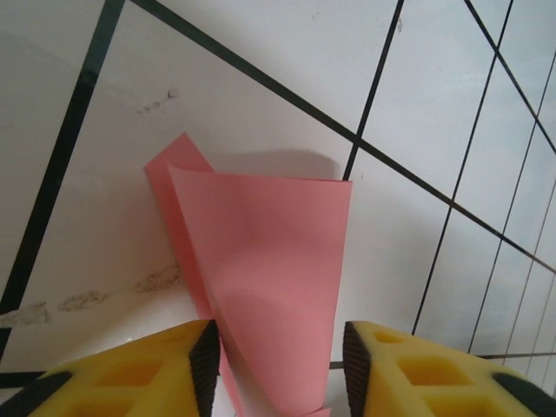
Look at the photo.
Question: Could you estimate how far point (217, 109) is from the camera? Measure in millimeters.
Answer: 104 mm

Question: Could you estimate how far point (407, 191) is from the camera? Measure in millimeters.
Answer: 176 mm

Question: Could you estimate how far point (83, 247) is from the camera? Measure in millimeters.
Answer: 88 mm

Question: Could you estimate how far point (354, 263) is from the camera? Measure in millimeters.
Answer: 159 mm

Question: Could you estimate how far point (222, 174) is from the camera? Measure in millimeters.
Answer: 106 mm

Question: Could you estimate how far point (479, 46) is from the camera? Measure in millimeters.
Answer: 198 mm

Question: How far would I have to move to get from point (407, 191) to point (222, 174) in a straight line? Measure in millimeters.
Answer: 109 mm

